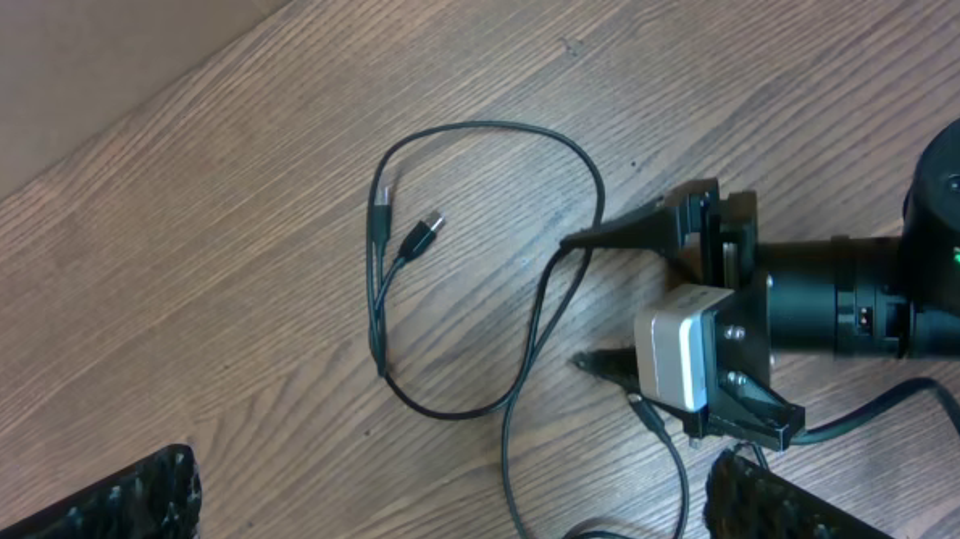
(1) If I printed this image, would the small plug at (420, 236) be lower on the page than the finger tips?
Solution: no
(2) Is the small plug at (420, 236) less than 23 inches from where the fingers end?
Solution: yes
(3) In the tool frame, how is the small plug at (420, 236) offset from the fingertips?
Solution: left by 1.1 inches; down by 2.3 inches; forward by 11.2 inches
